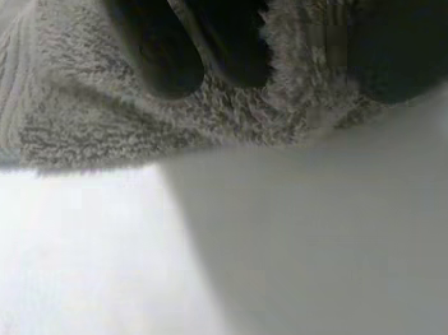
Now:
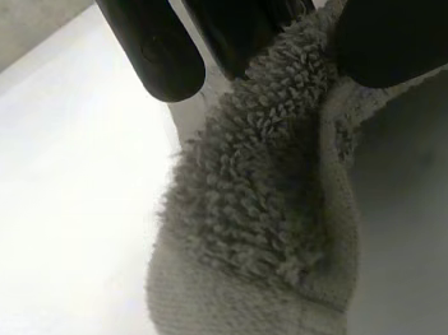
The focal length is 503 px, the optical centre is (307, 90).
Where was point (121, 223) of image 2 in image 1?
out of view
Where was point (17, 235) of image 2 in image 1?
out of view
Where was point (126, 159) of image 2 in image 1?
out of view
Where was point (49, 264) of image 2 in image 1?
out of view
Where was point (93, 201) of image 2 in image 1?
out of view
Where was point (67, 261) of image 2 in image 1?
out of view
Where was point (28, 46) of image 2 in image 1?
out of view
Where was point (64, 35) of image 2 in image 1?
out of view
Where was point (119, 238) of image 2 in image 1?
out of view
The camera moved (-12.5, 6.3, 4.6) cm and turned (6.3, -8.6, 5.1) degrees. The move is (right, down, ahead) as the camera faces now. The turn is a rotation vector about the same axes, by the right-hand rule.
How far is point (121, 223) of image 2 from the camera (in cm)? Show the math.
Match in image 1: out of view, so can't triangulate
Depth ≈ 20.2 cm
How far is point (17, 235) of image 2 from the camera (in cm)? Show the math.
Match in image 1: out of view, so can't triangulate
Depth ≈ 24.4 cm
